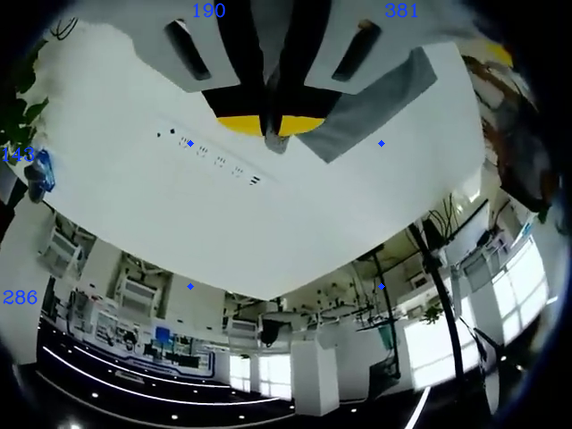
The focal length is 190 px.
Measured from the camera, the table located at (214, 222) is 0.5 metres away.
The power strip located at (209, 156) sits 0.3 metres from the camera.
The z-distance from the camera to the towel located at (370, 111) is 0.3 metres.
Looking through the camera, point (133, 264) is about 2.0 metres away.
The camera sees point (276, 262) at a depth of 0.6 metres.
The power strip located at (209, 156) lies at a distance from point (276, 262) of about 0.4 metres.
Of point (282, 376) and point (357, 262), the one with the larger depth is point (282, 376).
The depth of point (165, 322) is 1.8 metres.
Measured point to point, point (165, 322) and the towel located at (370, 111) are 2.6 metres apart.
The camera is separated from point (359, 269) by 2.3 metres.
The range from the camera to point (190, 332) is 2.2 metres.
